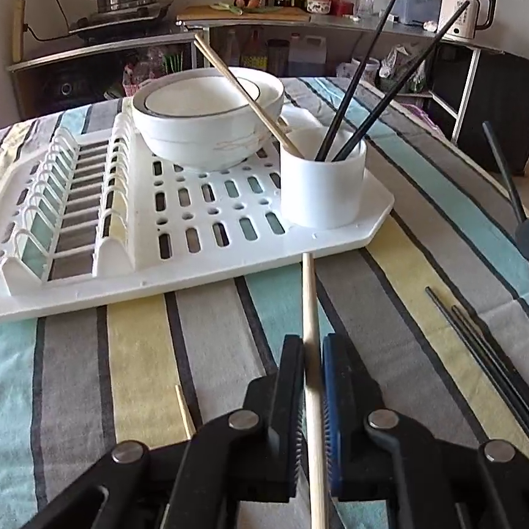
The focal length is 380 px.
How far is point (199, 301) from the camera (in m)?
0.25
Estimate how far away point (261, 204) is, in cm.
33.5
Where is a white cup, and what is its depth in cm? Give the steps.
Location: (321, 193)
Edges: (281, 174), (362, 181)
Span in the image = sqrt((362 - 281)**2 + (181 - 174)**2) = 81 px
Actual span ~ 6.3 cm
Depth = focal length * actual span / span in the image = 380 * 6.3 / 81 = 29.6 cm
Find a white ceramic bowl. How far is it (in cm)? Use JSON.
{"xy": [199, 124], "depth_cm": 29.4}
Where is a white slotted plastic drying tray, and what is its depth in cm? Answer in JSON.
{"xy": [90, 221], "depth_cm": 29.6}
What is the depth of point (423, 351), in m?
0.24
